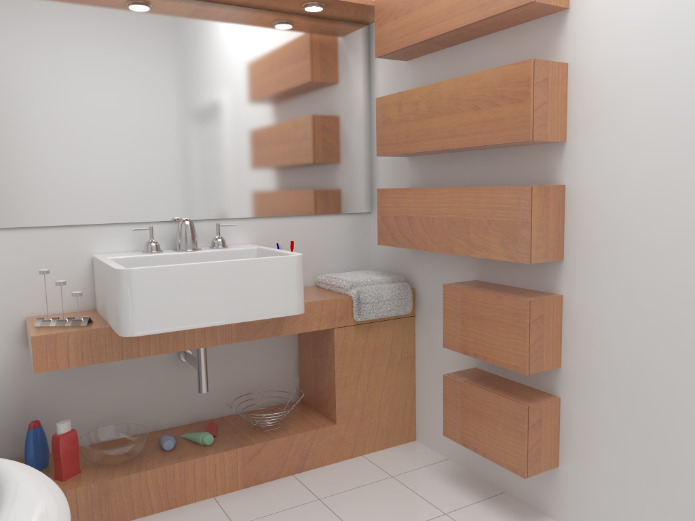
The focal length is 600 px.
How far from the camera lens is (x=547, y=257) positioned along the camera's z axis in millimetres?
1931

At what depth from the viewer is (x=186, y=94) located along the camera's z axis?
2.45m

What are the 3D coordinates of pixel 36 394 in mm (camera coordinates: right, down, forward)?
(-1174, 507, 2276)

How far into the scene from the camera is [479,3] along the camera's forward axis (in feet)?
6.52

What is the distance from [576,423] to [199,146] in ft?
5.82

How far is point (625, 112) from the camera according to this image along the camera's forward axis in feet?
5.72

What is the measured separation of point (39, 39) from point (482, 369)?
2050mm

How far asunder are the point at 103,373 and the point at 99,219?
61 cm

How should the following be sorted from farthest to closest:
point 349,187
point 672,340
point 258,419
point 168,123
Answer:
point 349,187
point 258,419
point 168,123
point 672,340

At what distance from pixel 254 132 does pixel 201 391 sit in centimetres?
111

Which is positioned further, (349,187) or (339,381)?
(349,187)

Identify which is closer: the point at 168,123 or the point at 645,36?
the point at 645,36

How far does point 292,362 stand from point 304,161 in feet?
3.06

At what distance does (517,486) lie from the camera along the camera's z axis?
88.0 inches

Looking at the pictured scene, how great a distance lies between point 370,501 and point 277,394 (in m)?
0.74

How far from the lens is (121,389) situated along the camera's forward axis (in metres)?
2.43

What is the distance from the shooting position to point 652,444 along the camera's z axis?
5.73 feet

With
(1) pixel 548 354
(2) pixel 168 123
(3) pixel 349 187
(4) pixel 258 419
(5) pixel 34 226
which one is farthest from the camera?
(3) pixel 349 187

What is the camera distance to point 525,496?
2202 mm

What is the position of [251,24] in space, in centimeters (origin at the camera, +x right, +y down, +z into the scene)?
(-41, -100, 256)

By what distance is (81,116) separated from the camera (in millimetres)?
2258

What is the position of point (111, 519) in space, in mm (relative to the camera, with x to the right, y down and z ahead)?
(-826, 907, 2107)

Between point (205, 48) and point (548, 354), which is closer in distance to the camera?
point (548, 354)
